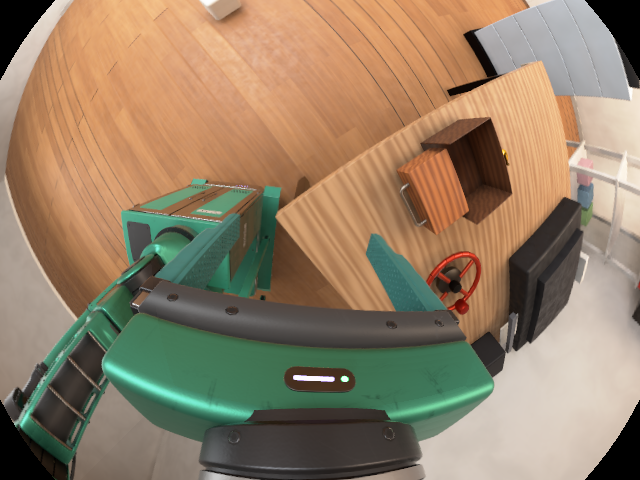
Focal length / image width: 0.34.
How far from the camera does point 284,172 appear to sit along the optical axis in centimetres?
121.0

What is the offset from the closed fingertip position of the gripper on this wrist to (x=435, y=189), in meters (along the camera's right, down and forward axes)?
(0.282, -0.112, 0.232)

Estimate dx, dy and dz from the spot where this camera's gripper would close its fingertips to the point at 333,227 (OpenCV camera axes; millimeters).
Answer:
(49, -27, 347)

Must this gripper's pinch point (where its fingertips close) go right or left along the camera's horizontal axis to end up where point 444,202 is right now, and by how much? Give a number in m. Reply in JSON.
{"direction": "right", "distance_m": 0.314}

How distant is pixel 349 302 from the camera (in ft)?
2.16

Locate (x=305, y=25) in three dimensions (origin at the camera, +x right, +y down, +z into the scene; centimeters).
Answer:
(-8.7, -129.2, 83.5)

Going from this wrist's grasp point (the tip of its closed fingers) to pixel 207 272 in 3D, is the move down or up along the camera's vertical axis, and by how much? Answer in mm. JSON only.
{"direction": "down", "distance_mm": 26}

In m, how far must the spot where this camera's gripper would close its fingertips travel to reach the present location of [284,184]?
1.10

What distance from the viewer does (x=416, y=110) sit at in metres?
1.09

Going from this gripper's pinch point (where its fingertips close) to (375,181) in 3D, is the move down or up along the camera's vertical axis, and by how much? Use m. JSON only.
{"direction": "up", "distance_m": 0.141}

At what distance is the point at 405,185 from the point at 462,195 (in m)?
0.16

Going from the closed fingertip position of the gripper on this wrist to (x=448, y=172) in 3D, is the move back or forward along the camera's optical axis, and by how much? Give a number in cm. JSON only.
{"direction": "forward", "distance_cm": 21.7}

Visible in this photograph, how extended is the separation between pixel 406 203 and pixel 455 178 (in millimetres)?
142

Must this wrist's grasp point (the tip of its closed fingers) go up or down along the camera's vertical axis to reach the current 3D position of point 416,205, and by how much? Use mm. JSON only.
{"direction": "up", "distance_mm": 83}

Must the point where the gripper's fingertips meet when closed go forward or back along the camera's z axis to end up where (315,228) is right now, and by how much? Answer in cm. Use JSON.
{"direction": "forward", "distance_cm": 34.5}

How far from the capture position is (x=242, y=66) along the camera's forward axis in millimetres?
923

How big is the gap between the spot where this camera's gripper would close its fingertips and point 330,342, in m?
0.15

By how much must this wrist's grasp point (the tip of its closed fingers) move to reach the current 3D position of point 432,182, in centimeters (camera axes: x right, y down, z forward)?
(27.1, -12.6, 22.5)

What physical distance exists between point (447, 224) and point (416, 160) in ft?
0.58

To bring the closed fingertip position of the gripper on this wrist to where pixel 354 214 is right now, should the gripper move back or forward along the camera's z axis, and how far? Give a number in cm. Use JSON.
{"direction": "forward", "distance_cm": 33.7}
